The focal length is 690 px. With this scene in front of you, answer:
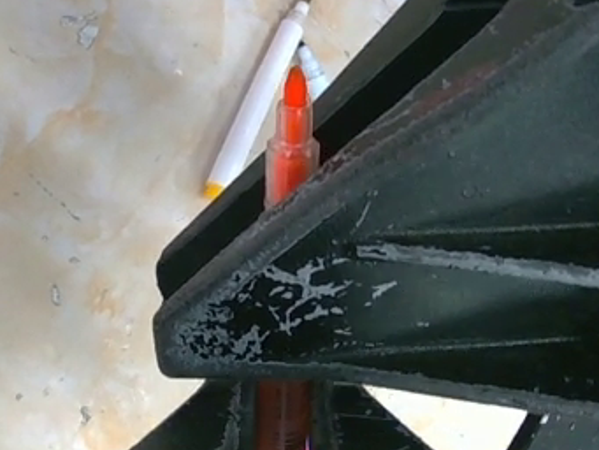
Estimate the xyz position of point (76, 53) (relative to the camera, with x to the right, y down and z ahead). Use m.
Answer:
(-0.073, -0.056, 0.224)

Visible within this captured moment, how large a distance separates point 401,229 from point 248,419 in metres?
0.041

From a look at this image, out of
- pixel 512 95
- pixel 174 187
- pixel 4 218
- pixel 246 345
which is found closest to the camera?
pixel 512 95

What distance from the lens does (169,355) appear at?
101 mm

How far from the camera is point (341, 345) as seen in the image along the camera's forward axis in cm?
10.5

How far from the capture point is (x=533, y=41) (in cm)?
8.0

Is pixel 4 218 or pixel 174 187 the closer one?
pixel 4 218

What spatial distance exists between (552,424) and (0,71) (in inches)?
11.69

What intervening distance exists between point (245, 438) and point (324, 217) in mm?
39

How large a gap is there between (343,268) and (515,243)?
24mm

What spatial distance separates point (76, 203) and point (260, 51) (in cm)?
8.8

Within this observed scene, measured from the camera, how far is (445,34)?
10.5 cm

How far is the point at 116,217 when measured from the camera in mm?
233

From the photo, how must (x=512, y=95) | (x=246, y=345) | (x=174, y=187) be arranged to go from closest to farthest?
(x=512, y=95), (x=246, y=345), (x=174, y=187)

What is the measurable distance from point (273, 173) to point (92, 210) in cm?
13.9

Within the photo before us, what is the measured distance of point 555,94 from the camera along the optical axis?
87mm

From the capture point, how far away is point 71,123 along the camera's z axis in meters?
0.224

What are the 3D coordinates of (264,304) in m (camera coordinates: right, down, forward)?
(-0.005, 0.012, 0.099)

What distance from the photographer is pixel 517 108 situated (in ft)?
0.284

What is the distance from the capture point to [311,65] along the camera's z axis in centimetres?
26.1

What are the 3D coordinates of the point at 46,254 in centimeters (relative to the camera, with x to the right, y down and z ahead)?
(-8.3, 1.0, 22.2)

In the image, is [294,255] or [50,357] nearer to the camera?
[294,255]

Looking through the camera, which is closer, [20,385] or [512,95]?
[512,95]
